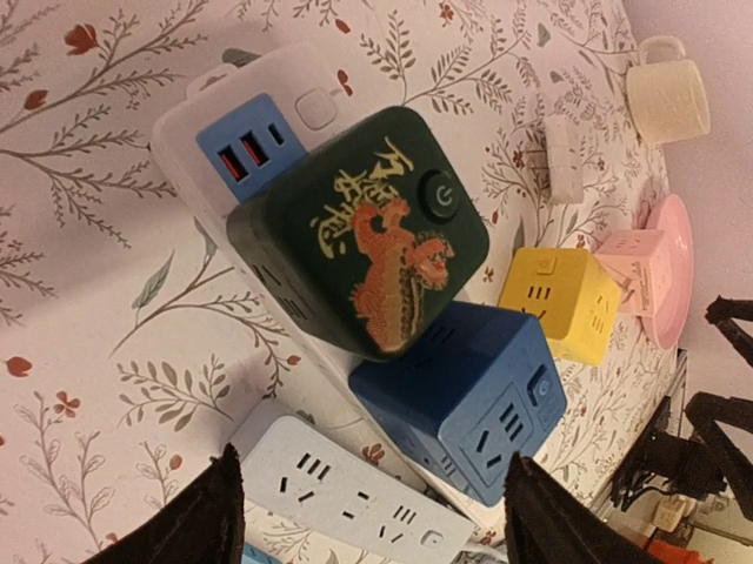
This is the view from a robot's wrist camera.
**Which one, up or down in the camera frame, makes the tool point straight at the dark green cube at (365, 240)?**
up

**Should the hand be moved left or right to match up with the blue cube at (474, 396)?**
right

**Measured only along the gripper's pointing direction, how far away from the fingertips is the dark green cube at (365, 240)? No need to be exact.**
3 cm

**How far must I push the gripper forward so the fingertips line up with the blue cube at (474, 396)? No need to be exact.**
3 cm

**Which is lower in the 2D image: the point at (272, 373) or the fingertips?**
the fingertips

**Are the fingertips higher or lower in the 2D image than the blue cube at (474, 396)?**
lower

